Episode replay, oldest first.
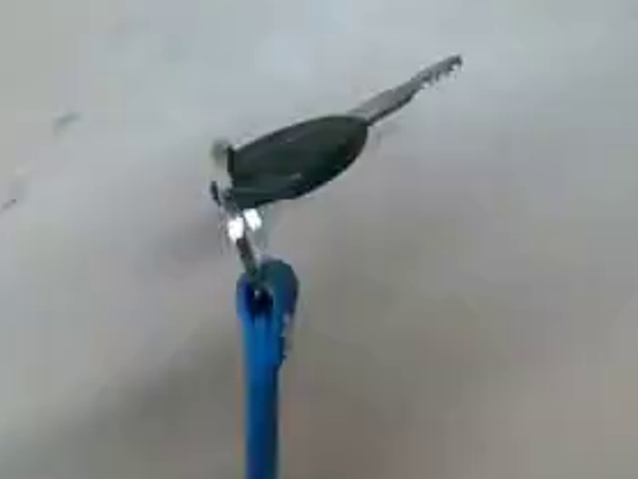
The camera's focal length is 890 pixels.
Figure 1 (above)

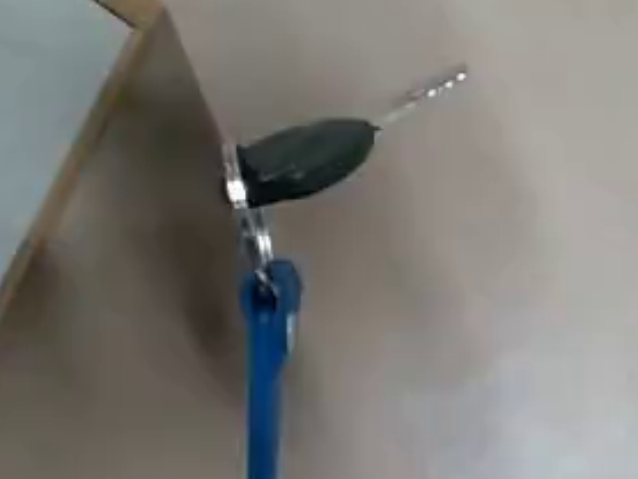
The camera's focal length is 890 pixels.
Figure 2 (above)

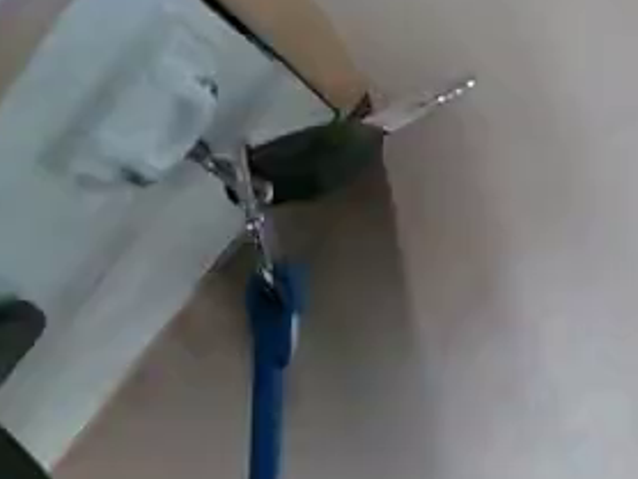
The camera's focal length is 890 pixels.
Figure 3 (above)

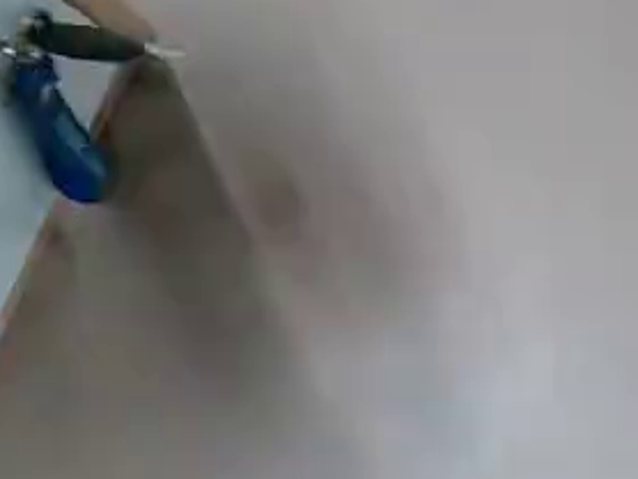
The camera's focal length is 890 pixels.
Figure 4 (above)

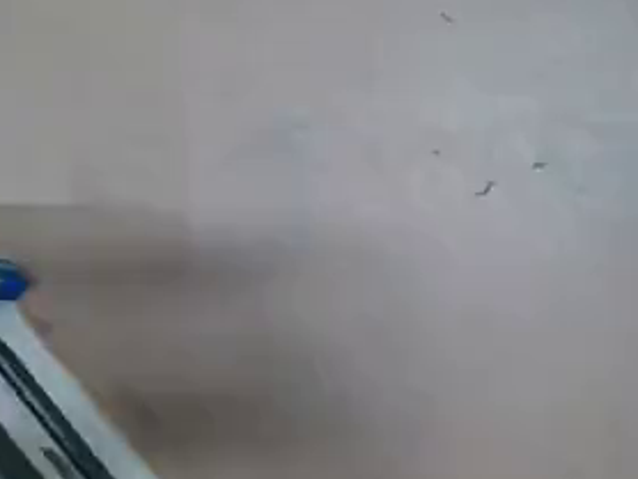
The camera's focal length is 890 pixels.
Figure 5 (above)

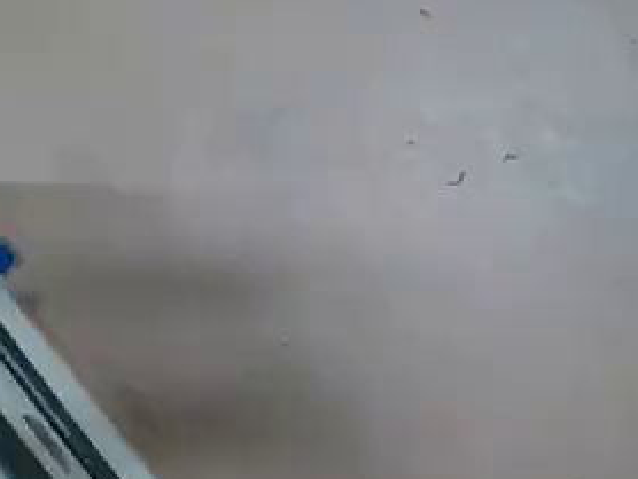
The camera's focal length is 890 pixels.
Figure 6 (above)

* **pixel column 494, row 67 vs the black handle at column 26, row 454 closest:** The black handle at column 26, row 454
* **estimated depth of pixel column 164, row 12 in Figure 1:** 32.7 centimeters
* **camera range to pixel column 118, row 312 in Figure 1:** 34.3 centimeters
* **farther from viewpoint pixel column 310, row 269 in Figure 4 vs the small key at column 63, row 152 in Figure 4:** Pixel column 310, row 269 in Figure 4
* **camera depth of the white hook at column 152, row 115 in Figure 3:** 12.7 centimeters
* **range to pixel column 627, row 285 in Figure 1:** 33.9 centimeters
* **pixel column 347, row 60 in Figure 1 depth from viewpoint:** 32.9 centimeters
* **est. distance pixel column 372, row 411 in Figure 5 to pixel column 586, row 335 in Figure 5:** 14.1 centimeters
